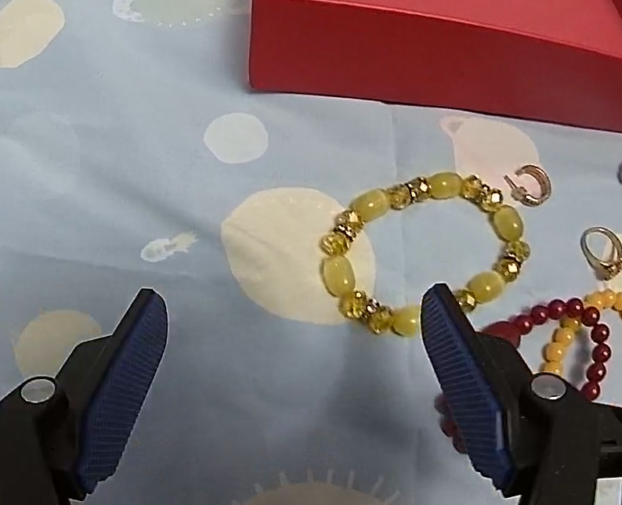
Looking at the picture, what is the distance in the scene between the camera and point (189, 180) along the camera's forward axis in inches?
6.60

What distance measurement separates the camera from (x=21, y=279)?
5.75 inches

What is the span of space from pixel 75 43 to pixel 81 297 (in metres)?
0.117

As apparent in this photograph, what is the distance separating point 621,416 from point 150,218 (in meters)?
0.150

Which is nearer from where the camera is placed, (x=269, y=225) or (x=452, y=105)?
(x=269, y=225)

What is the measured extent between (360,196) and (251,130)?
0.161ft

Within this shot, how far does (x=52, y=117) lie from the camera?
0.552 ft

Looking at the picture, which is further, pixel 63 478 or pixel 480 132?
pixel 480 132

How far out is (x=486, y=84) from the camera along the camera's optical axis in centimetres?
17.6

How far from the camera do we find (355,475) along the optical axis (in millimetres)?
141

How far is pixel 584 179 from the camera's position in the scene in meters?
0.192

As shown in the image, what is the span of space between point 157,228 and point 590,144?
195 millimetres

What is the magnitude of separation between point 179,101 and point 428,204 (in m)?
0.106

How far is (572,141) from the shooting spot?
0.198 m

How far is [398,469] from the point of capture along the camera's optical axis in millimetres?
143

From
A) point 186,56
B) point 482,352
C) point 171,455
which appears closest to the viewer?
point 482,352

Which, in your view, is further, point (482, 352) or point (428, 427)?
point (428, 427)

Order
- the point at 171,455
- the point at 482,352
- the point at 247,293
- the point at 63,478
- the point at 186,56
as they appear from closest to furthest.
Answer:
the point at 63,478, the point at 482,352, the point at 171,455, the point at 247,293, the point at 186,56

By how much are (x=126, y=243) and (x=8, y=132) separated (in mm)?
74

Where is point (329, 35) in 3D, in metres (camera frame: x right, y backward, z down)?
(0.007, -0.154, -0.074)

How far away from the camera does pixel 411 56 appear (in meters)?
0.163

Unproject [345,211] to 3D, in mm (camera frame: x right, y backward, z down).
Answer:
(12, -168, -14)

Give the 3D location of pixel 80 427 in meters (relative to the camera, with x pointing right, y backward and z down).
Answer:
(-0.038, -0.072, 0.032)
